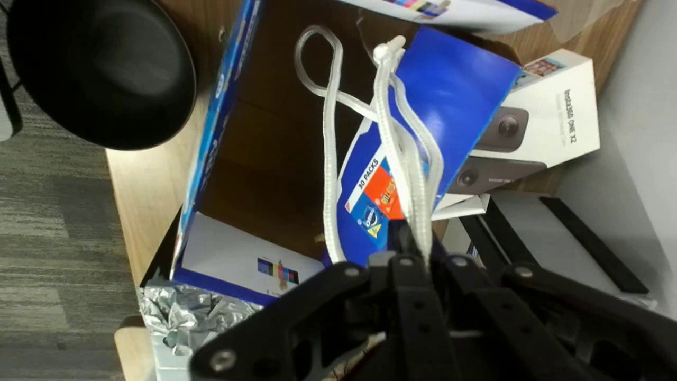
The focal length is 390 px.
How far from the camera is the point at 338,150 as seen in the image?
488mm

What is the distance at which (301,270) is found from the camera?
34.7 cm

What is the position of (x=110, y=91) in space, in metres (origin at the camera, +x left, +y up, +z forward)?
(0.257, 0.113, 0.433)

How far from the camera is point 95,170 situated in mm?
1268

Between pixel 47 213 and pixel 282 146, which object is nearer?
pixel 282 146

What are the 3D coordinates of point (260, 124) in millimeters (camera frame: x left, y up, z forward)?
(97, 83, 470)

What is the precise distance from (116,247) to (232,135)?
4.018 feet

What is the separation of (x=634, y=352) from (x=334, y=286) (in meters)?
0.076

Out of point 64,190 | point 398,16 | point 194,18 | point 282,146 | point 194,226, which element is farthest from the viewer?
point 64,190

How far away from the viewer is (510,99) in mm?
425

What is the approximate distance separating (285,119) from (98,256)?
1340 millimetres

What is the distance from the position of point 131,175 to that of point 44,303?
1.495 metres

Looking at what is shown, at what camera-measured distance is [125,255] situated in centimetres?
146.3

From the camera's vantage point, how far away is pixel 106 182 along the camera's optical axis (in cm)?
129.4

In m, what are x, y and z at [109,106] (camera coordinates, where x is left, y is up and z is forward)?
(0.256, 0.096, 0.431)

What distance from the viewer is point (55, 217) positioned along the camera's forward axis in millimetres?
1358

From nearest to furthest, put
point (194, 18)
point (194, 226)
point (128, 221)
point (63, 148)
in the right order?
point (194, 226) < point (194, 18) < point (128, 221) < point (63, 148)

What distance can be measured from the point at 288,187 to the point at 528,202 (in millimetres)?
322

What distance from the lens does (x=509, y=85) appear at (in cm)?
24.2

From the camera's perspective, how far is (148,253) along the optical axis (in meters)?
0.576

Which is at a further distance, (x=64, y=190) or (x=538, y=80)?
(x=64, y=190)

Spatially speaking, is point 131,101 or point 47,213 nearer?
point 131,101

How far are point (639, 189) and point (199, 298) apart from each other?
0.485 metres
